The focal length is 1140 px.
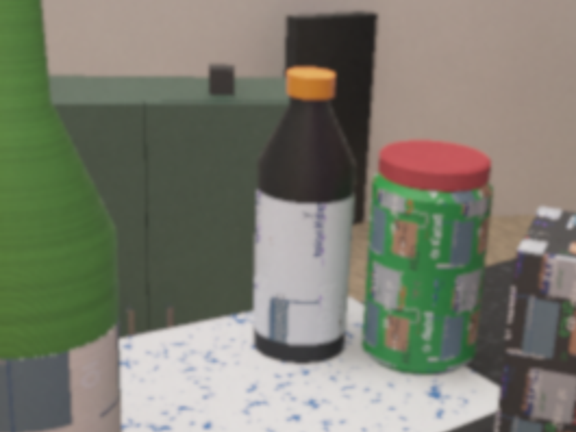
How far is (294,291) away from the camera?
756 millimetres

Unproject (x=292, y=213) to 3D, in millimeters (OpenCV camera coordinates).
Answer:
(3, -1, 740)

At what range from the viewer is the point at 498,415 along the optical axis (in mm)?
490

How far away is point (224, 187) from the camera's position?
6.058 feet

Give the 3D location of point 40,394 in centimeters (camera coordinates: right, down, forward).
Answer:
(-9.3, 6.8, 44.2)

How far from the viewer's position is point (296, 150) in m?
0.734

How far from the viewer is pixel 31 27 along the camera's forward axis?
42.6 cm

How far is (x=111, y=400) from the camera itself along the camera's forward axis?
470 millimetres

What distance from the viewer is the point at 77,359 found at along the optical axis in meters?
0.446

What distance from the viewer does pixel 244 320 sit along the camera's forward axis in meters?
0.840

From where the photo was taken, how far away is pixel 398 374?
763 millimetres
